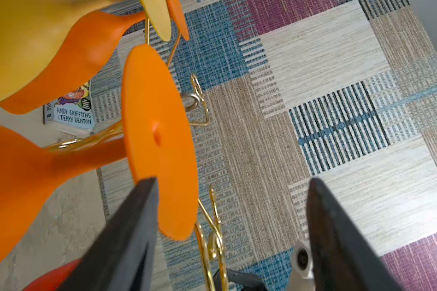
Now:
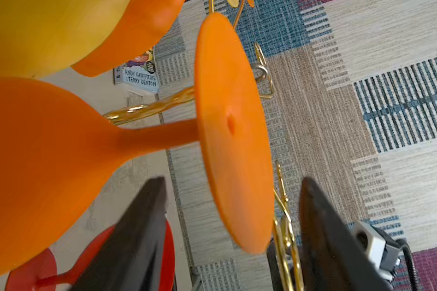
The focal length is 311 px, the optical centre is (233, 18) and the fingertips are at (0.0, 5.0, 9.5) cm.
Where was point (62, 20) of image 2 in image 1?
out of view
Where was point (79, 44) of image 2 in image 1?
[10, 80]
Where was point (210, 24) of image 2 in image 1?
[137, 51]
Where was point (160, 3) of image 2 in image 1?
[97, 38]
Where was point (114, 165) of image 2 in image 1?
[47, 189]
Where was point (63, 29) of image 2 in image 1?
out of view
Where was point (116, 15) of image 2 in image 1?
[51, 51]
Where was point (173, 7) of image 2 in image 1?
[110, 41]
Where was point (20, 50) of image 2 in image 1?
out of view
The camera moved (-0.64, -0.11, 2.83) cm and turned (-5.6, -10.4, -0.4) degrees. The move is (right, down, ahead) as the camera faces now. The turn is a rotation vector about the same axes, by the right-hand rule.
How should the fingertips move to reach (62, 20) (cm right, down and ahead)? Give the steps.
Match in image 1: out of view, so can't triangulate
Depth by eye ≈ 17.3 cm
Right of the camera = (x - centre x) * depth / focal length = (62 - 233) * 17.3 / 311 = -9.5 cm
Down from the camera = (y - centre y) * depth / focal length = (20 - 18) * 17.3 / 311 = 0.1 cm
From the fingertips = (right, down, depth) - fingertips = (-9.5, 0.1, 17.3) - (0.0, 5.0, 9.5) = (-9.5, -4.9, 7.8) cm
Between the fingers? no
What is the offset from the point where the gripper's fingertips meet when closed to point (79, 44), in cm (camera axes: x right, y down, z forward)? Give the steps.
Match in image 1: (10, 80)
Lens distortion: small
Corrected for the turn = (10, 80) rotated by (5.6, 10.4, 0.4) degrees = (88, 43)
Disparity in x = 88 - 79 = 9 px, too small to triangulate
Depth by eye ≈ 18.4 cm
Right of the camera = (x - centre x) * depth / focal length = (79 - 233) * 18.4 / 311 = -9.1 cm
Down from the camera = (y - centre y) * depth / focal length = (44 - 18) * 18.4 / 311 = 1.5 cm
From the fingertips = (right, down, depth) - fingertips = (-9.1, 1.5, 18.4) - (0.0, 5.0, 9.5) = (-9.1, -3.5, 8.9) cm
Between the fingers? no
